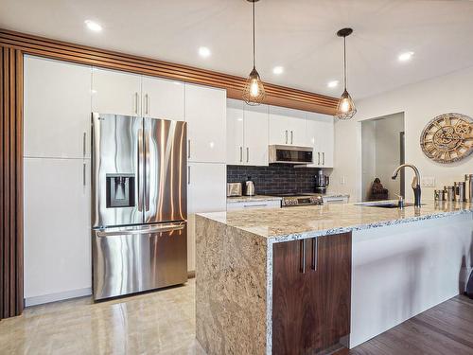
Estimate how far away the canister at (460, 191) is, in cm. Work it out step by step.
Edges: (460, 181), (460, 201)
True span ≈ 22.1 cm
Span in pixels = 201 - 181 = 20 px
Focal length ≈ 270 px
Depth = focal length * true span / span in pixels = 270 * 22.1 / 20 = 298.4 cm
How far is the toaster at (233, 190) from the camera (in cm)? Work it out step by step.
Edges: (226, 189), (242, 189)
True span ≈ 23.3 cm
Span in pixels = 242 - 226 = 16 px
Depth = focal length * true span / span in pixels = 270 * 23.3 / 16 = 393.2 cm
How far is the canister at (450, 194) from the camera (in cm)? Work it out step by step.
Edges: (450, 186), (450, 201)
True span ≈ 17.0 cm
Span in pixels = 201 - 186 = 15 px
Depth = focal length * true span / span in pixels = 270 * 17.0 / 15 = 306.0 cm
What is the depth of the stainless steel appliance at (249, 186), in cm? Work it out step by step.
Edges: (249, 175), (249, 196)
True span ≈ 31.6 cm
Span in pixels = 196 - 175 = 21 px
Depth = focal length * true span / span in pixels = 270 * 31.6 / 21 = 406.3 cm
